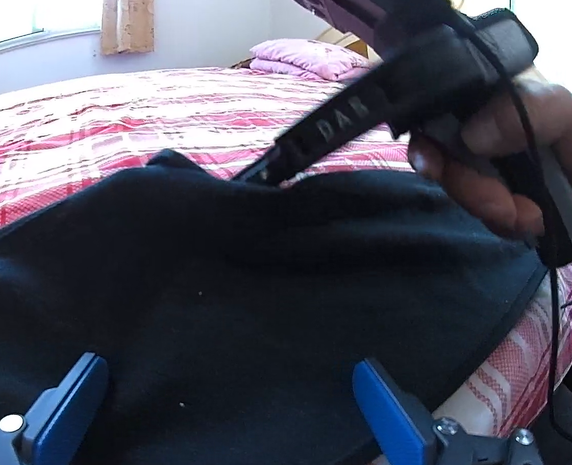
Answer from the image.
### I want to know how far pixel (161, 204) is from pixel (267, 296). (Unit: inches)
The distance from pixel (161, 204) to pixel (267, 296) is 2.6 in.

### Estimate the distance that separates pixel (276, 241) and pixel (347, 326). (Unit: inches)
Taking depth into account, pixel (276, 241) and pixel (347, 326) are 2.1 in apart.

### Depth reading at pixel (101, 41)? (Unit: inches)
Measured from the camera, pixel (101, 41) is 58.0 in away.

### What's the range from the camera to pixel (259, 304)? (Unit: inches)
Pixel (259, 304) appears at a camera distance of 5.1 in.

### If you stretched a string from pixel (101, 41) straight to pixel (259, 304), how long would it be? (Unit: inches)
Measured in 3D, the distance from pixel (101, 41) to pixel (259, 304) is 85.5 in.

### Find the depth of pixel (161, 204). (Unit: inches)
From the viewpoint of this photo, pixel (161, 204) is 5.4 in away.

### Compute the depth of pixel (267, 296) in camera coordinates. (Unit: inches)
Looking through the camera, pixel (267, 296) is about 5.3 in away.

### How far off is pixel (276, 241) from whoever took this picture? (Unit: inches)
The photo places pixel (276, 241) at a depth of 6.2 in.

